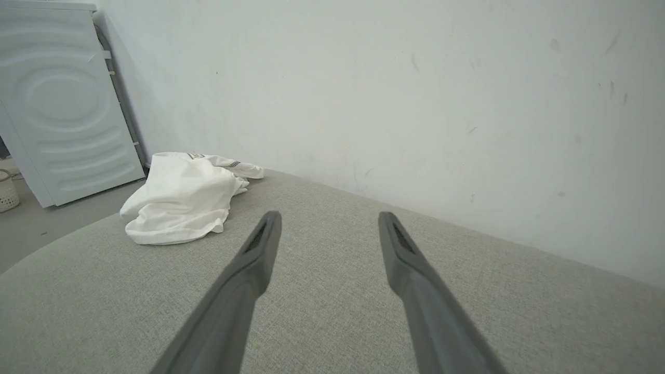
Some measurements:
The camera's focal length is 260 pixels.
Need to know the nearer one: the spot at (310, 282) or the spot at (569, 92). It's the spot at (310, 282).
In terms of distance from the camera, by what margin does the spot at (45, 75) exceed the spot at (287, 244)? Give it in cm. The spot at (45, 75) is farther by 73.9 cm.
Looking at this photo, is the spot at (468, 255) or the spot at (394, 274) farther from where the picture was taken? Looks like the spot at (468, 255).
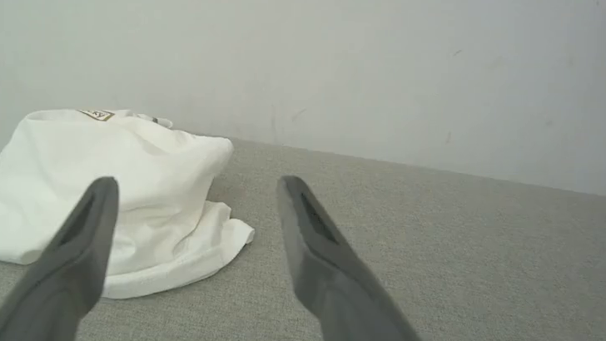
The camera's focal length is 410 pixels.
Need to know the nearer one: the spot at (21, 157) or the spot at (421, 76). It's the spot at (21, 157).
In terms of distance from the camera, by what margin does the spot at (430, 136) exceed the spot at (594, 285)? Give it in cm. The spot at (430, 136) is farther by 30.8 cm.
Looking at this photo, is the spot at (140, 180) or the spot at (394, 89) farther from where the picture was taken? Looks like the spot at (394, 89).
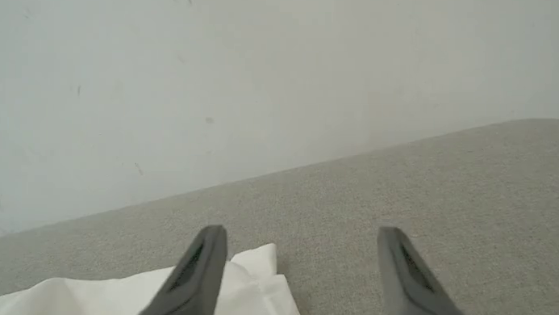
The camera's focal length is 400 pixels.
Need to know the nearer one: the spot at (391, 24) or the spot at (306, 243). It's the spot at (306, 243).
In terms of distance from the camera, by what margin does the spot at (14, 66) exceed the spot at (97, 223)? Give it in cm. The spot at (14, 66) is farther by 9.2 cm.
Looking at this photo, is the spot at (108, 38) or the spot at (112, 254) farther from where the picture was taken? Looks like the spot at (108, 38).
